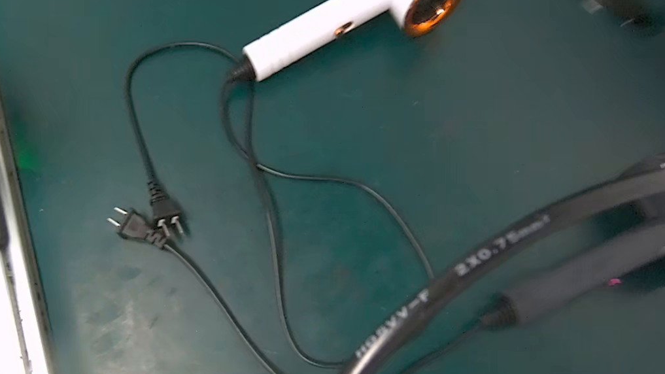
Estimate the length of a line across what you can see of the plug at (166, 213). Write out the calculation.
True size ~ 5.0 cm
Opposite edges: (160, 183), (172, 236)
Size in the image = sqrt((172 - 160)**2 + (236 - 183)**2) = 54 px
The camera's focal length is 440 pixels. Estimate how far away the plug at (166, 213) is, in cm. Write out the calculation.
Depth = focal length * true size / size in the image = 440 * 5.0 / 54 = 40.7 cm
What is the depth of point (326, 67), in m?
0.481
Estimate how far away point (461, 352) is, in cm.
40.1
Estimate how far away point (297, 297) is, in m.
0.408
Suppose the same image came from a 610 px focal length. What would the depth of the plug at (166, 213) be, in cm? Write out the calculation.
Depth = focal length * true size / size in the image = 610 * 5.0 / 54 = 56.5 cm
